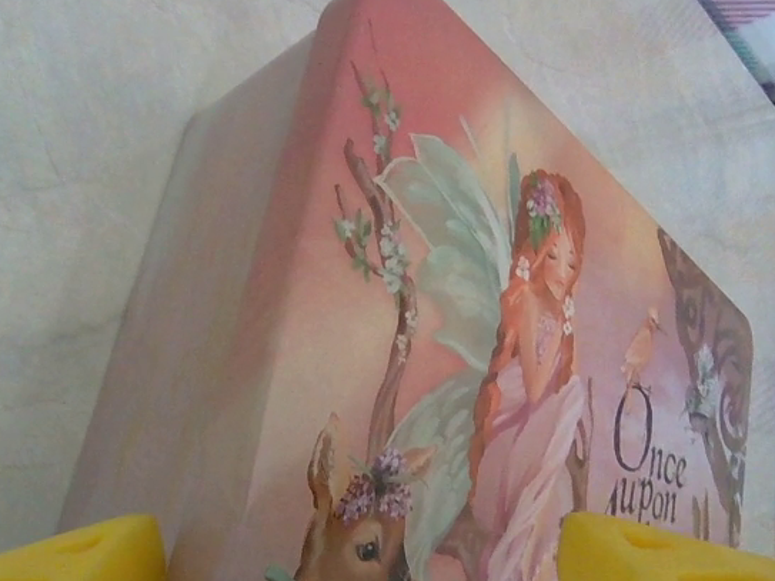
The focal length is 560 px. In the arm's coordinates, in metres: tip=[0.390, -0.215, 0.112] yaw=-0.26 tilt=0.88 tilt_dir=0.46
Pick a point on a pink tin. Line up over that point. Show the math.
Pink tin: at (478, 273)
Spot straight below the gripper: (342, 538)
Gap right in the image ≈ 0.036 m
Gap up in the image ≈ 0.050 m
Image right, in the arm's axes = (cos(yaw), sin(yaw)) = (cos(-0.26), sin(-0.26)) = (0.966, -0.257)
Image up, in the arm's axes = (-sin(yaw), cos(yaw)) = (0.257, 0.966)
Move = gap right × image right + gap up × image up = 0.036 × (0.966, -0.257) + 0.050 × (0.257, 0.966) = (0.048, 0.039) m
Target = tip + move = (0.390, -0.215) + (0.048, 0.039) = (0.438, -0.176) m
Distance to move = √(0.048² + 0.039²) = 0.062 m
Lined up before moving (within 0.02 m)? 0.062 ≥ 0.02, so no
